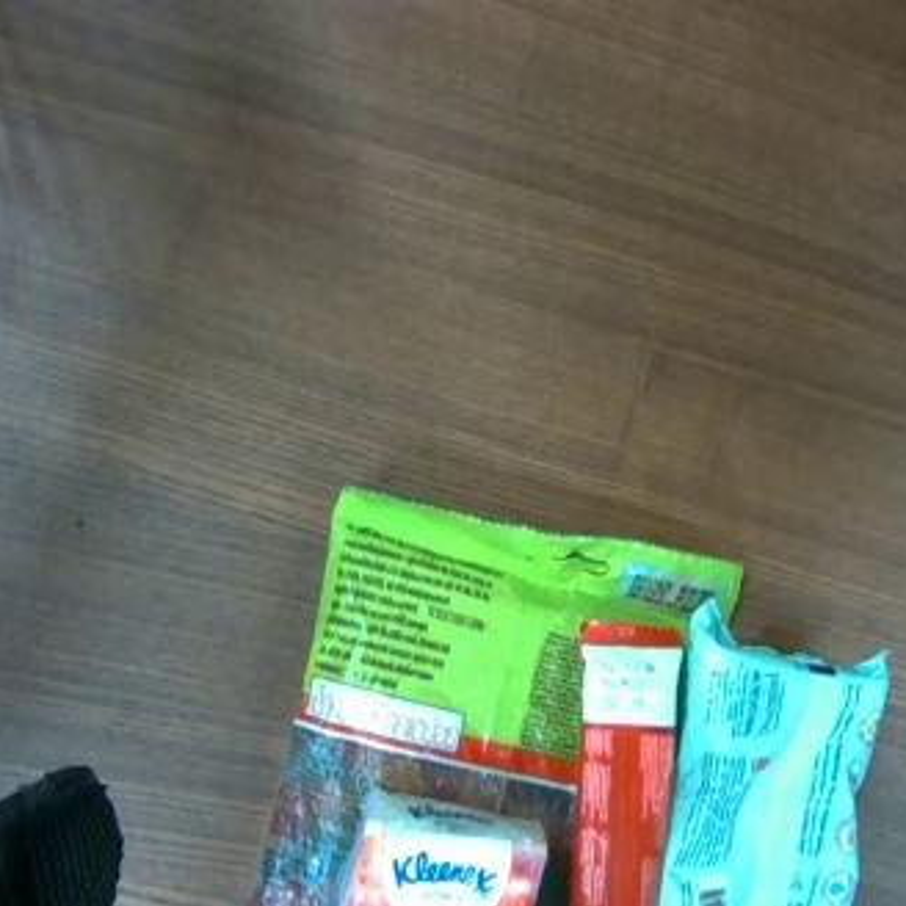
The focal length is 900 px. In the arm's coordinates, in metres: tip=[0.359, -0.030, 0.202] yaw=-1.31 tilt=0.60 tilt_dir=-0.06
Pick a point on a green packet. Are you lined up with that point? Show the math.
Green packet: pixel (465, 595)
Going straight down, the gripper lands at: (433, 670)
Gap right in the picture ≈ 0.010 m
Gap up in the picture ≈ 0.024 m
Picture right, in the arm's axes = (cos(yaw), sin(yaw)) = (cos(-1.31), sin(-1.31)) = (0.258, -0.966)
Picture up, in the arm's axes = (-sin(yaw), cos(yaw)) = (0.966, 0.258)
Move = gap right · picture right + gap up · picture up = 0.010 · (0.258, -0.966) + 0.024 · (0.966, 0.258) = (0.026, -0.003) m
New position = tip + move = (0.359, -0.030) + (0.026, -0.003) = (0.385, -0.033) m
Distance to move = √(0.026² + (-0.003)²) = 0.026 m
Lined up (within 0.02 m)? 0.026 ≥ 0.02, so no
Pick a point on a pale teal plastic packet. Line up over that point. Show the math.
Pale teal plastic packet: pixel (783, 714)
Going straight down, the gripper lands at: (433, 670)
Gap right in the picture ≈ 0.111 m
Gap up in the picture ≈ -0.013 m
Picture right, in the arm's axes = (cos(yaw), sin(yaw)) = (cos(-1.31), sin(-1.31)) = (0.258, -0.966)
Picture up, in the arm's axes = (-sin(yaw), cos(yaw)) = (0.966, 0.258)
Move = gap right · picture right + gap up · picture up = 0.111 · (0.258, -0.966) + (-0.013) · (0.966, 0.258) = (0.016, -0.111) m
New position = tip + move = (0.359, -0.030) + (0.016, -0.111) = (0.375, -0.141) m
Distance to move = √(0.016² + (-0.111)²) = 0.112 m
Lined up before moving (within 0.02 m)? 0.112 ≥ 0.02, so no
